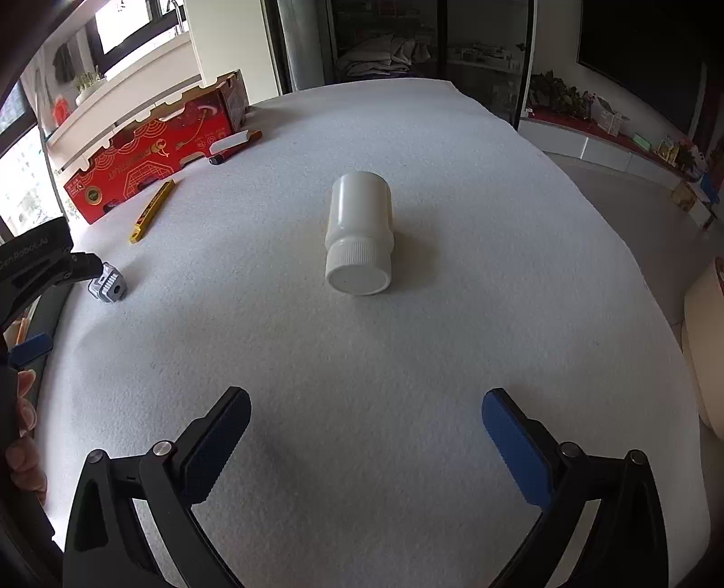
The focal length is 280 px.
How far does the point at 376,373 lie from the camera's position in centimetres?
12.3

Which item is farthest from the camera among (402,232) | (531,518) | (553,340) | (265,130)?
(265,130)

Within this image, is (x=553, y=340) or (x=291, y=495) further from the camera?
(x=553, y=340)

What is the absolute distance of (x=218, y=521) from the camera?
0.086 metres

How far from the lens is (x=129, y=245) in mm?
201

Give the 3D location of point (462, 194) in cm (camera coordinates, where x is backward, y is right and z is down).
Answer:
(-19.0, 7.4, -8.7)

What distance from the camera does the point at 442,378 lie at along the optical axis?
0.119 m

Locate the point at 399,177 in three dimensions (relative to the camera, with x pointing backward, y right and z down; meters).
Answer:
(-0.205, 0.028, -0.106)

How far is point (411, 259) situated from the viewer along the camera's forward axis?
0.157 metres

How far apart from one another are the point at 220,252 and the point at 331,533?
0.594 ft

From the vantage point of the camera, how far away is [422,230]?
17.0 cm

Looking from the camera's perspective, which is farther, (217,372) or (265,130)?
(265,130)

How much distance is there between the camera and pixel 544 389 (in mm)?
110

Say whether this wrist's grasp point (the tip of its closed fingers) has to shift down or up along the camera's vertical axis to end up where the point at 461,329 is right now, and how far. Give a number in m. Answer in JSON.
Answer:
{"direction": "up", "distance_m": 0.026}

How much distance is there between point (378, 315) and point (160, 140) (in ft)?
1.153

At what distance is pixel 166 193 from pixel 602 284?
41.9 centimetres

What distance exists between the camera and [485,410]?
0.102 m

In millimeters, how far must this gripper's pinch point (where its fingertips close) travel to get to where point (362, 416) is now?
19

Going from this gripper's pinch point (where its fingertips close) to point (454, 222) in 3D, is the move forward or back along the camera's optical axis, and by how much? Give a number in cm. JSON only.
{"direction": "forward", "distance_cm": 4.4}

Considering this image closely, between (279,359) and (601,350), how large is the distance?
0.584 feet

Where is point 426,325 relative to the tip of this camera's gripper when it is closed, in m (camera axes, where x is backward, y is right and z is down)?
(-0.005, 0.029, -0.028)

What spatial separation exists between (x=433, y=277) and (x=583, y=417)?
4.43 inches

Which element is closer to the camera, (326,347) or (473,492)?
(473,492)

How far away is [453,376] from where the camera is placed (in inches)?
4.69

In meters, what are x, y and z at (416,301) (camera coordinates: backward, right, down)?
(-0.142, 0.026, -0.004)

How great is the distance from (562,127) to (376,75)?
1139 millimetres

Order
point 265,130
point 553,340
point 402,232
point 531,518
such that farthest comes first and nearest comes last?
point 265,130, point 402,232, point 553,340, point 531,518
